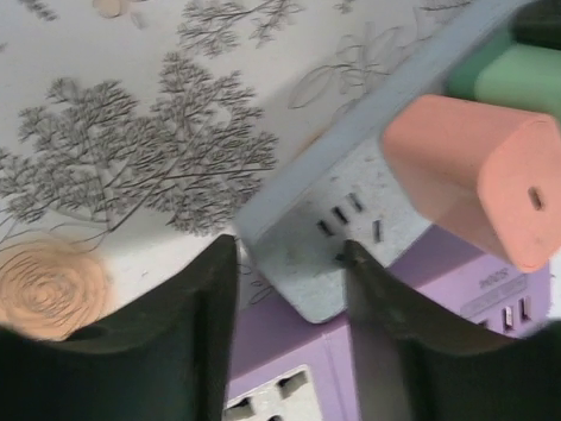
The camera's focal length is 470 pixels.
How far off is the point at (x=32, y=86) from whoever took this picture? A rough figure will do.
128 mm
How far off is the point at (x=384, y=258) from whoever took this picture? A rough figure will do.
158 mm
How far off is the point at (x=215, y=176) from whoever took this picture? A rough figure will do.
156 mm
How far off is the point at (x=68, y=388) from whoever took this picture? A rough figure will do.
45 mm
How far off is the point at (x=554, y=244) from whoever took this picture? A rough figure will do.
125 mm
